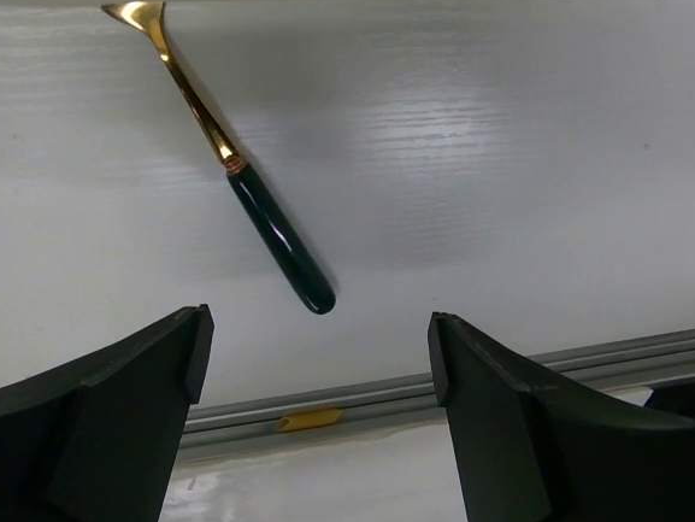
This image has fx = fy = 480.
| Euclidean distance the surface at [600, 154] to the surface at [180, 485] | 29.9 cm. |
| the surface at [648, 268] depth | 25.8 cm. |
| the surface at [180, 485] z-depth | 29.4 cm. |
| range to the surface at [412, 248] | 21.8 cm. |
| lens-to-surface at [280, 93] distance | 16.2 cm. |
| shallower of the surface at [600, 154] and the surface at [71, 93] | The surface at [71, 93]. |
